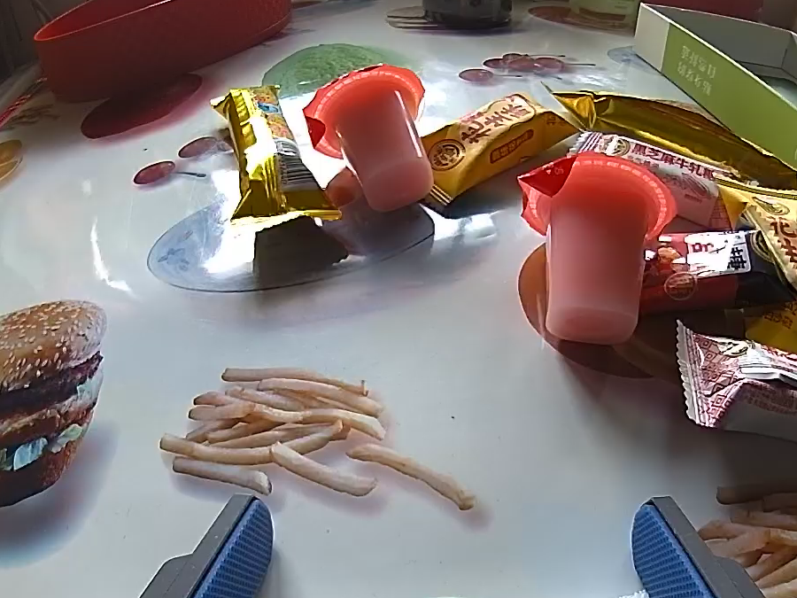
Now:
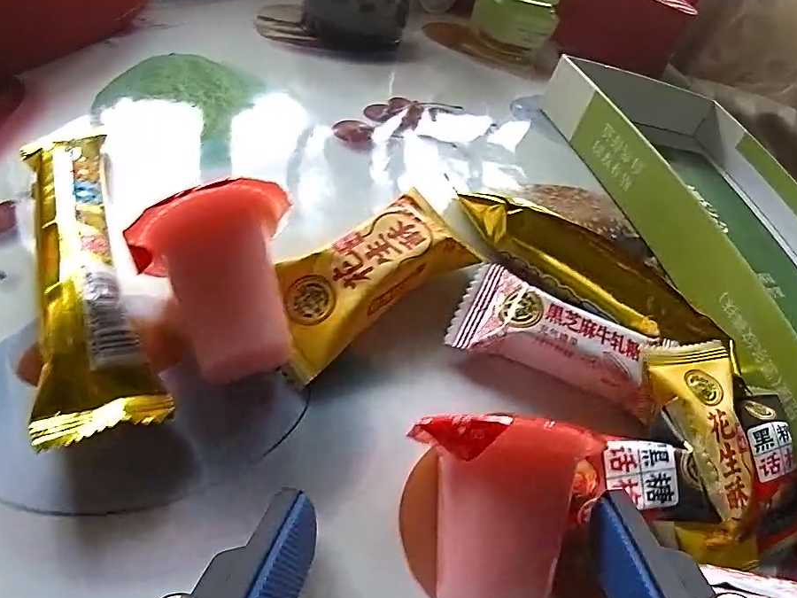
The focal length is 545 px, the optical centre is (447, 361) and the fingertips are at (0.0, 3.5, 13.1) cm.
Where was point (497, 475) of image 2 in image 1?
[580, 204]
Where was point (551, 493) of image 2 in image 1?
[623, 217]
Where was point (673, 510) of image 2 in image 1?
[748, 280]
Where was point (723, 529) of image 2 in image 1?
out of view
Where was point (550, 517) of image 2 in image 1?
[630, 238]
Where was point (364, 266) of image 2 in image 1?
[484, 128]
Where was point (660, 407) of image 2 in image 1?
[736, 213]
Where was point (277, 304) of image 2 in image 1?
[418, 147]
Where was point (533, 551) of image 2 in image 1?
[617, 263]
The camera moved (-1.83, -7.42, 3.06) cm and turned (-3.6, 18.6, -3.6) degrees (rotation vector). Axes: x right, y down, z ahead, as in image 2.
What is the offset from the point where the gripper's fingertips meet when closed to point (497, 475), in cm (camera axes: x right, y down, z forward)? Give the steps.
Same point in image 1: (580, 204)
Lens distortion: small
Without the rotation = (580, 204) rotated by (3.6, -18.6, 3.6) degrees = (412, 174)
Shift in y = 174 - 475 = -301 px
Pixels from centre = 174 - 361 = -187 px
Depth = (focal length × move down - pixels from centre × move ahead) / shift = (545 × (-7.42) - (-187) × 3.06) / (-301) = (-4043.9 - (-572.22)) / (-301) = -3471.68 / (-301) = 11.5 cm
Right of the camera = (x - centre x) × depth / focal length = (497 - 447) × 11.5 / 545 = 1.1 cm
Down from the camera = (y - centre y) × depth / focal length = (475 - 361) × 11.5 / 545 = 2.4 cm
Offset = (right, down, depth) - fingertips = (1.1, 2.4, 11.5) - (0.0, 3.5, 13.1) = (1.1, -1.1, -1.6) cm
If I closed now, would that point be between the fingertips? maybe
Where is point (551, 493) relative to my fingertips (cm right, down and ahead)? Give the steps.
Same point in image 1: (623, 217)
Lens distortion: small
Without the rotation = (623, 217) rotated by (3.6, -18.6, 3.6) degrees = (451, 194)
Shift in y = 194 - 493 = -299 px
Pixels from centre = 194 - 361 = -167 px
Depth = (focal length × move down - pixels from centre × move ahead) / shift = (545 × (-7.42) - (-167) × 3.06) / (-299) = (-4043.9 - (-511.02)) / (-299) = -3532.88 / (-299) = 11.8 cm
Right of the camera = (x - centre x) × depth / focal length = (551 - 447) × 11.8 / 545 = 2.3 cm
Down from the camera = (y - centre y) × depth / focal length = (493 - 361) × 11.8 / 545 = 2.9 cm
Offset = (right, down, depth) - fingertips = (2.3, 2.9, 11.8) - (0.0, 3.5, 13.1) = (2.3, -0.6, -1.3) cm
If I closed now, would that point be between the fingertips? maybe
